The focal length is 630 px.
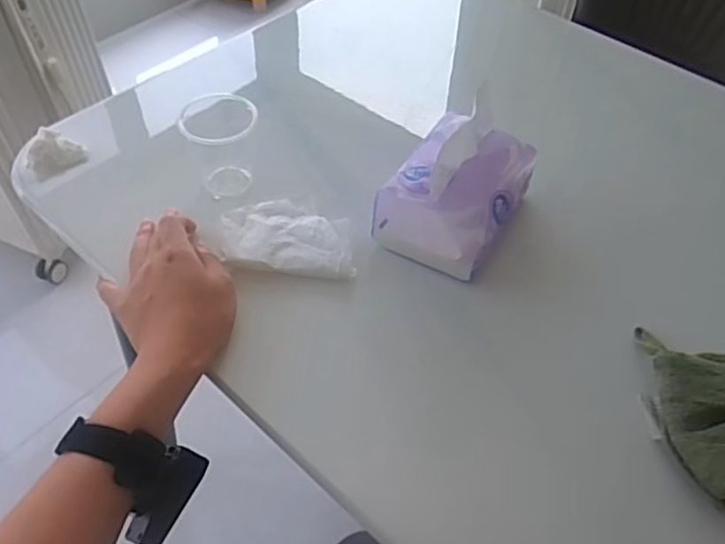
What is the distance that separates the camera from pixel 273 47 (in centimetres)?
76.0

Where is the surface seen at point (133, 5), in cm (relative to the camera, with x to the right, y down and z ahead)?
(-85.2, -99.0, 232.7)

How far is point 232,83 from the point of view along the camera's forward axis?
712mm

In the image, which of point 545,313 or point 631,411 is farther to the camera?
point 545,313

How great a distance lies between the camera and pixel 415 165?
0.545m

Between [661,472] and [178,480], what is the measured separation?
13.49 inches

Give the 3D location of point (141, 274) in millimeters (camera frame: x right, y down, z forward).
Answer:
(-178, 2, 503)

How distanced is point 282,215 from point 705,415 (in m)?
0.375

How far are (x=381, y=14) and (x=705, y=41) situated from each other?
79.9 cm

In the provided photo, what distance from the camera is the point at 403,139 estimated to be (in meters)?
0.676

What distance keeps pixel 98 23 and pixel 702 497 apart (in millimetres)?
2468

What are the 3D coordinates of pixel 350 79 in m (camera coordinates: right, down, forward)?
(-0.014, -0.224, 0.730)

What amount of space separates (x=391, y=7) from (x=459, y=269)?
0.496 metres

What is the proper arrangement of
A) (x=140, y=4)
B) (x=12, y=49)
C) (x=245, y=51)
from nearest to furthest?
(x=245, y=51), (x=12, y=49), (x=140, y=4)

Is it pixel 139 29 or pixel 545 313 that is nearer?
pixel 545 313

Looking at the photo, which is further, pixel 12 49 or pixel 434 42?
pixel 12 49

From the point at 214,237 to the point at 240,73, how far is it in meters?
0.253

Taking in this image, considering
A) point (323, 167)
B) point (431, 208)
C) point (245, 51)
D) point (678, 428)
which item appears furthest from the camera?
point (245, 51)

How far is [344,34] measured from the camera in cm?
79.4

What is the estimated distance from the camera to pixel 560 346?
52.6 cm

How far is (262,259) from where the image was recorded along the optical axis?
0.538 metres

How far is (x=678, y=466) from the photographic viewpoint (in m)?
0.432

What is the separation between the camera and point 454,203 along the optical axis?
1.683ft
